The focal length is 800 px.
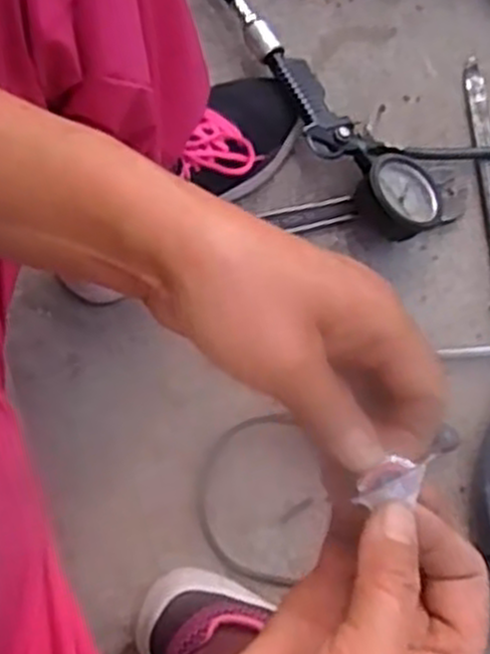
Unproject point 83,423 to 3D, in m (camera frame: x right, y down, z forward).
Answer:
(-0.136, 0.078, 0.705)

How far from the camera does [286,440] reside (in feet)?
2.256

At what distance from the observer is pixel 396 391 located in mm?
305

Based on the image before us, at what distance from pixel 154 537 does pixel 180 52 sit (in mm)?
385

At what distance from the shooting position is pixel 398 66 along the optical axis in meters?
0.738

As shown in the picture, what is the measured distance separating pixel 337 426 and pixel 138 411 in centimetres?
42.6

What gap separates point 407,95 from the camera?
73.5cm

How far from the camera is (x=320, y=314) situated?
0.289 m

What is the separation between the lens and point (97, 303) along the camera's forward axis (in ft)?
2.302

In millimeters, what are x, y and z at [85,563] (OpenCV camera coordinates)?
(-125, 181, 675)

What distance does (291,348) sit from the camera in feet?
0.934

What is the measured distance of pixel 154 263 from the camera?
29.4 cm

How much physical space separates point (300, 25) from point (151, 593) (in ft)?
1.671

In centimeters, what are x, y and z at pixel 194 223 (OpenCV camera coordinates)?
(-1.8, -3.7, 28.4)

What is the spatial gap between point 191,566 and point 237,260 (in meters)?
0.440

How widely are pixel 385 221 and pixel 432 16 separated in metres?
0.232

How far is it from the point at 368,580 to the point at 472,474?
42.8 cm

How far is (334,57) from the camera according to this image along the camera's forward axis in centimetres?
73.5
